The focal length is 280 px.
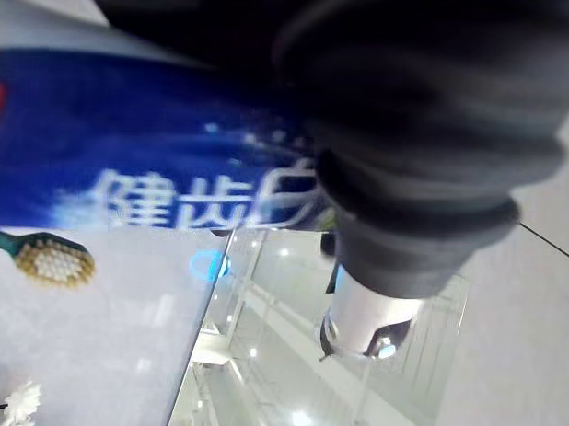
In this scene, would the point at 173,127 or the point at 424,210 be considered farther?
the point at 424,210

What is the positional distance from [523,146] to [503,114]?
1.4cm

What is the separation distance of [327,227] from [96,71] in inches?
3.75

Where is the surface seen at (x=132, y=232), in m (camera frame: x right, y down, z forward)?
(-0.183, 0.024, 0.340)

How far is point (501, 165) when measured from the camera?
7.6cm

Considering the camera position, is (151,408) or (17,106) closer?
(17,106)

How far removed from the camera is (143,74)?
2.46 inches

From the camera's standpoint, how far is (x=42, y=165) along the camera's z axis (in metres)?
0.07

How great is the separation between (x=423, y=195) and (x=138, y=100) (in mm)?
82

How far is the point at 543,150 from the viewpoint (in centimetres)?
7.7

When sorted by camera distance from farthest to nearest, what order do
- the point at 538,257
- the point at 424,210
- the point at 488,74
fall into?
the point at 538,257 → the point at 424,210 → the point at 488,74

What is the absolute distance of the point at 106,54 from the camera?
6.3cm

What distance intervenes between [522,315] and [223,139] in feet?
3.00

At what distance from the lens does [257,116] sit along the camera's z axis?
73mm

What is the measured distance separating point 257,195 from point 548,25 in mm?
85

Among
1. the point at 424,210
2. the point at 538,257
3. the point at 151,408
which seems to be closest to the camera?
the point at 424,210

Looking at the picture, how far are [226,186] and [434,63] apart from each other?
6.2 centimetres

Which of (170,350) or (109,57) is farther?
(170,350)

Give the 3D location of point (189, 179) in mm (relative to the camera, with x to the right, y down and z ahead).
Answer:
(-28, -10, 82)

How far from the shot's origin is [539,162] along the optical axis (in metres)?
0.08

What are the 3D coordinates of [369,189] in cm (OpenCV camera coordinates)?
(2.7, -0.7, 8.9)

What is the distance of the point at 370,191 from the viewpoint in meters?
0.09

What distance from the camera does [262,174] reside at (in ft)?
0.30
